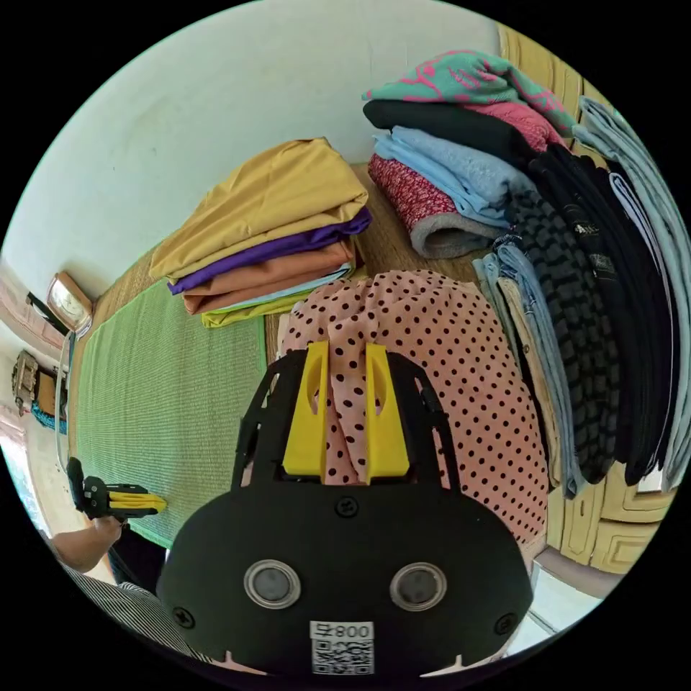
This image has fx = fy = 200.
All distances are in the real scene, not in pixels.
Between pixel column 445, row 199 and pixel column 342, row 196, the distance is 131 mm.
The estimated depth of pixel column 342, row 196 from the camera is 160 mm.
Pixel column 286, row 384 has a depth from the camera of 87 mm.
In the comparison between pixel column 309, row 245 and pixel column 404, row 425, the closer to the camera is pixel column 404, row 425.
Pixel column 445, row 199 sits 185 mm from the camera.
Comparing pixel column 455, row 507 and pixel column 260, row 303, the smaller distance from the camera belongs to pixel column 455, row 507.
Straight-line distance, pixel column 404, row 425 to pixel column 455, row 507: 36 mm.
